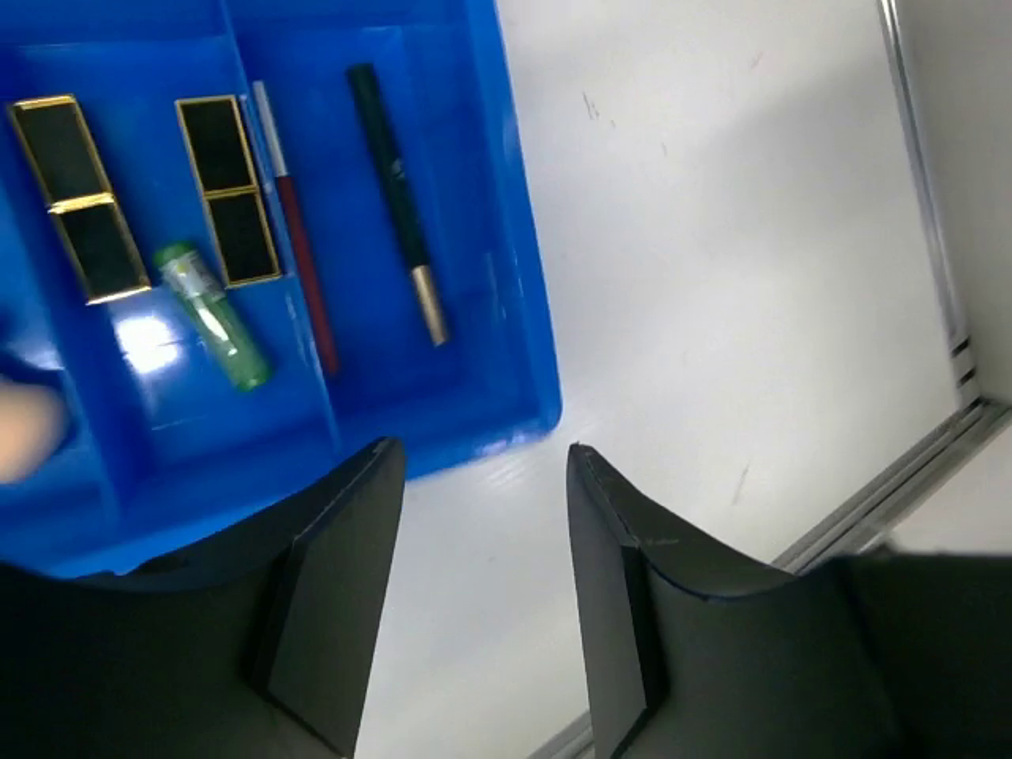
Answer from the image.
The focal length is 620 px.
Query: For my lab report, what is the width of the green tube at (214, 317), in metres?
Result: 0.016 m
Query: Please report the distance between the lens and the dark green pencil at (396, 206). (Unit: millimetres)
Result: 292 mm
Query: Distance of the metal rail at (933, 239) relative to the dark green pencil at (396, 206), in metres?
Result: 0.419 m
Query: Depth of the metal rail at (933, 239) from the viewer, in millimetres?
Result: 469 mm
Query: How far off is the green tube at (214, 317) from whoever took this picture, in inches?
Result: 10.3 in
